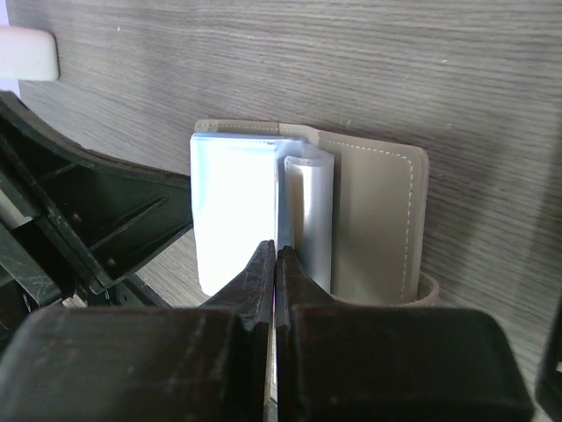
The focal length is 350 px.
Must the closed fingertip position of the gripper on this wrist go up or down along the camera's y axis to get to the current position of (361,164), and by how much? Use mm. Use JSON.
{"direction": "up", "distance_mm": 37}

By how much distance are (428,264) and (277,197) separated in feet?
0.239

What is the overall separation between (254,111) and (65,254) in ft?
0.388

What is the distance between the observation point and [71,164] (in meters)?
0.157

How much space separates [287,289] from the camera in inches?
3.64

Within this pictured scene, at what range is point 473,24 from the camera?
0.117 meters

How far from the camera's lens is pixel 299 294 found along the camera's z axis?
0.293ft

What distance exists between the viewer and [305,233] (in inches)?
5.92

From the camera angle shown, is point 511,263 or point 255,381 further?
point 511,263

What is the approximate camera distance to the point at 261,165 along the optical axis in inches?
6.52

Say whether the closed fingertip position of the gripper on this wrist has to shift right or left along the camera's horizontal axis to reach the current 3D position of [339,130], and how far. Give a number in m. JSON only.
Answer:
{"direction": "right", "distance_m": 0.029}

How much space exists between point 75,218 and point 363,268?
140 mm

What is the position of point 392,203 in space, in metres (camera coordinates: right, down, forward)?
(0.044, -0.003, 0.138)

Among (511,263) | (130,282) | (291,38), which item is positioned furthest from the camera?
(130,282)

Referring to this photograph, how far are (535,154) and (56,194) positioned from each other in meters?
0.194

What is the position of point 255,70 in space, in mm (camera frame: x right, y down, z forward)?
(-14, -75, 183)

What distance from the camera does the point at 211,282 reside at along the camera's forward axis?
0.190 m

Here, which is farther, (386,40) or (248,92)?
(248,92)

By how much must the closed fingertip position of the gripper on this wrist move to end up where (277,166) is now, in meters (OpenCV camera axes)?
(0.000, -0.039, 0.013)

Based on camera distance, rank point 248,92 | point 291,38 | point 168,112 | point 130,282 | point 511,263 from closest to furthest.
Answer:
point 511,263
point 291,38
point 248,92
point 168,112
point 130,282

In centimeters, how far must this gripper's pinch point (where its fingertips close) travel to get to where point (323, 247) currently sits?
2.2

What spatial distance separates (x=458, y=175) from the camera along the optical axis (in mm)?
131

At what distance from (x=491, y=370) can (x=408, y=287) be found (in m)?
0.116

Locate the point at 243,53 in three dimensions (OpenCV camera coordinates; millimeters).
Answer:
(-21, -85, 186)

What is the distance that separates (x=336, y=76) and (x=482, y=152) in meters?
0.069

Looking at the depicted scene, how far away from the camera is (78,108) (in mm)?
338
